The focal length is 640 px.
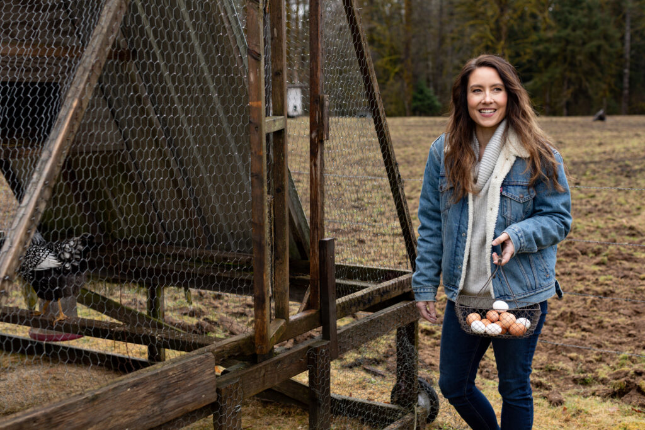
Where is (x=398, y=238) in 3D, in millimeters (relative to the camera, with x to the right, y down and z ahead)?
(744, 228, 6266)

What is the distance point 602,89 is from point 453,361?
3427 cm

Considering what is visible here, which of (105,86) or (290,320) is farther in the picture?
(105,86)

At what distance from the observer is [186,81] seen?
2934 mm

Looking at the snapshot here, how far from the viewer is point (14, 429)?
5.16 feet

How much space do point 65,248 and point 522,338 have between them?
223 centimetres

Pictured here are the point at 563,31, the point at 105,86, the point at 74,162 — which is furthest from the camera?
the point at 563,31

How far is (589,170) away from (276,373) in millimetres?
9645

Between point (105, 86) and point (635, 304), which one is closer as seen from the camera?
point (105, 86)

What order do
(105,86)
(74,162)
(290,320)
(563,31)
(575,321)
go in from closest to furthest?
(290,320), (105,86), (74,162), (575,321), (563,31)

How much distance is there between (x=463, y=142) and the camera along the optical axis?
236cm

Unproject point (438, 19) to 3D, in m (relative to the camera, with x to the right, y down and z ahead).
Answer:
(5.82, -9.79, 32.03)

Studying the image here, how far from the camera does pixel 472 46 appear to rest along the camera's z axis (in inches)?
1228

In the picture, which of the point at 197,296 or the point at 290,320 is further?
the point at 197,296

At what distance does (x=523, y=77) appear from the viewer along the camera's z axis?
35.2m

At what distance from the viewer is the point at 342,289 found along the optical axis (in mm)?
3270

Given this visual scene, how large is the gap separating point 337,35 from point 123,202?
1552 mm

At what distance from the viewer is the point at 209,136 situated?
303 centimetres

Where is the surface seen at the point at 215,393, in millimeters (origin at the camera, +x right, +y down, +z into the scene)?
(-357, 596, 2137)

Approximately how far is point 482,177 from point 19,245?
4.99ft

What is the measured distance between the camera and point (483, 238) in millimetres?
2285

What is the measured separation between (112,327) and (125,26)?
4.51ft

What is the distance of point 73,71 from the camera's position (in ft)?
5.98
